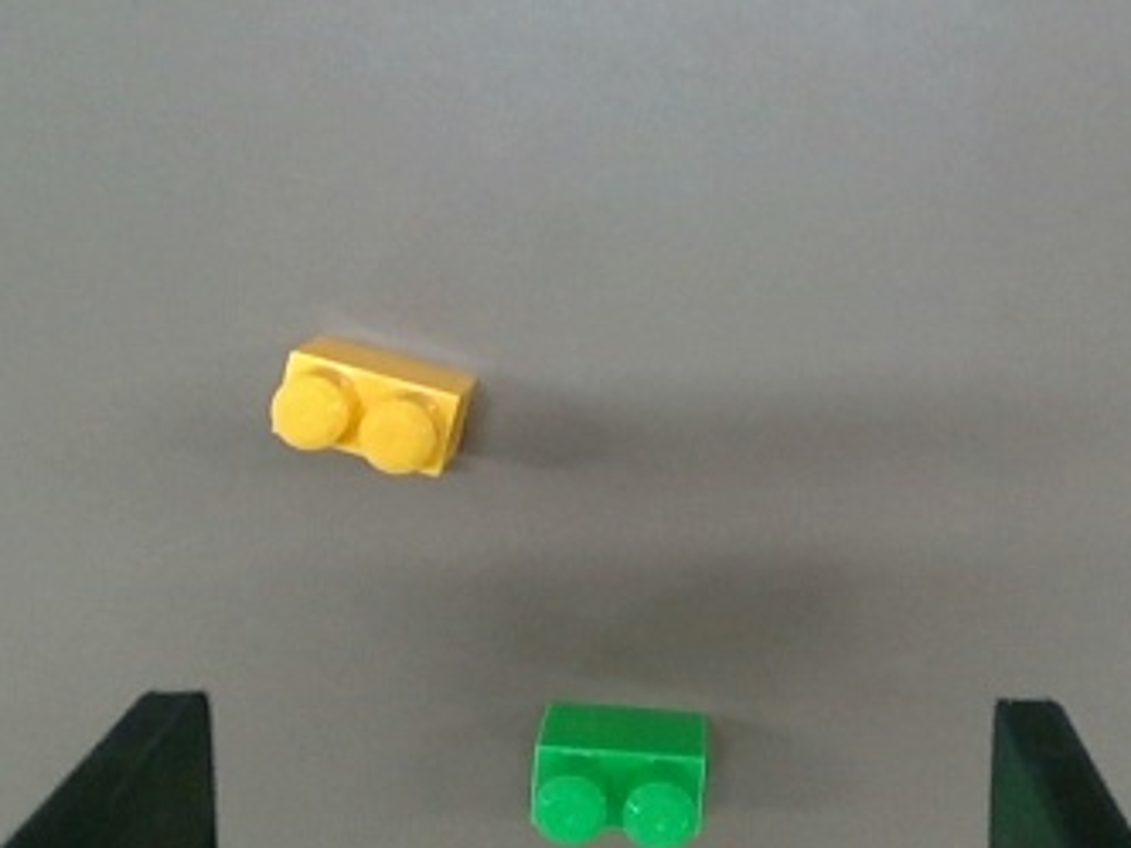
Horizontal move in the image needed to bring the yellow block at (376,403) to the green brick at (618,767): right.
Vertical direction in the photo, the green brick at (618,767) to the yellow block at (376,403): up.
